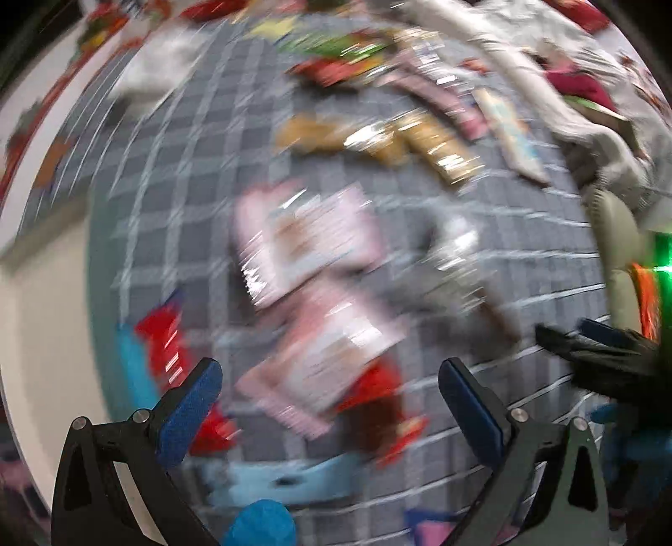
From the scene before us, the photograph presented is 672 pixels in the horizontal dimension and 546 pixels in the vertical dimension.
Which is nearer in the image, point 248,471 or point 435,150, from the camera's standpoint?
point 248,471

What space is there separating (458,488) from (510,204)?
21.6 centimetres

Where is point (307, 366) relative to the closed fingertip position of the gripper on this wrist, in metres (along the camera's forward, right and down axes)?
(0.001, -0.011, 0.007)

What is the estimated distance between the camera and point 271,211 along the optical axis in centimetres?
13.9

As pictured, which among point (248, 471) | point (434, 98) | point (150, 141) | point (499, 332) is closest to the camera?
point (248, 471)

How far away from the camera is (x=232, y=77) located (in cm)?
18.2

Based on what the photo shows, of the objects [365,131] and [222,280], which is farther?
[365,131]

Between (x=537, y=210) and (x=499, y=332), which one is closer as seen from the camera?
(x=499, y=332)

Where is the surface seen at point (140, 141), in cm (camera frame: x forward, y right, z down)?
(16.2, -17.4, -13.4)

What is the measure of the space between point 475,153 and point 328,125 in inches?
4.96

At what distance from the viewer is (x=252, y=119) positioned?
0.548ft

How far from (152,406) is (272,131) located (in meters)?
0.206

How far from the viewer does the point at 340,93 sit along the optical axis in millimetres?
179

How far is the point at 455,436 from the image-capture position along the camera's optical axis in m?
0.125

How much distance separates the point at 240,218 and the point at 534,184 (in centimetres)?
26.0

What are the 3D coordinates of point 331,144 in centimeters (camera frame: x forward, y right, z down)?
(16.3, 0.1, -10.0)

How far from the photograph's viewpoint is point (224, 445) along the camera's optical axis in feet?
0.387

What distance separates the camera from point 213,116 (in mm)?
168

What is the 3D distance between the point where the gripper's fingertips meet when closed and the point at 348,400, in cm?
2.8

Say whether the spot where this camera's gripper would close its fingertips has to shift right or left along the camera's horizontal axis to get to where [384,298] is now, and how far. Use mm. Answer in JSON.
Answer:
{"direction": "right", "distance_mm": 31}

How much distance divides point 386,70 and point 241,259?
241 mm

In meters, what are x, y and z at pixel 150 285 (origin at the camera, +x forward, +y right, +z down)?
(0.136, -0.114, -0.001)

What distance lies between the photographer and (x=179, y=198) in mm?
150

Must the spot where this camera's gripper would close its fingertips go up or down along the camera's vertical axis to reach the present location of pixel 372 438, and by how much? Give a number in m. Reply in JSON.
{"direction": "down", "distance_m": 0.050}

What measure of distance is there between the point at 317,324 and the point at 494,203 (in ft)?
0.529

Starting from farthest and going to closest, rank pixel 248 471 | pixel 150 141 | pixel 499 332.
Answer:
1. pixel 150 141
2. pixel 499 332
3. pixel 248 471

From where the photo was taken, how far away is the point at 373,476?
0.118m
